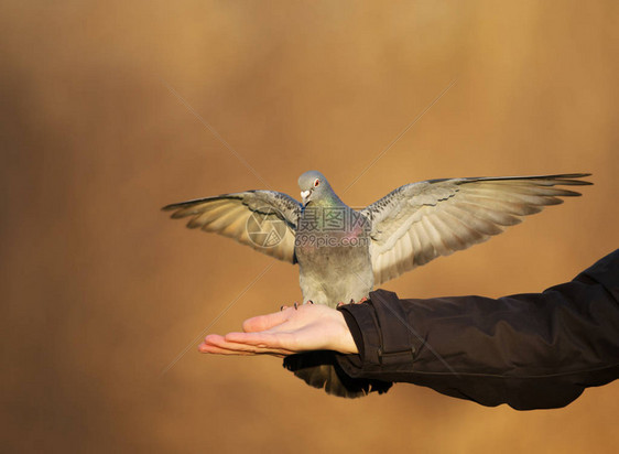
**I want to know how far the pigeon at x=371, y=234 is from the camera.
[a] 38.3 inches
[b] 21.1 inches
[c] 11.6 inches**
a

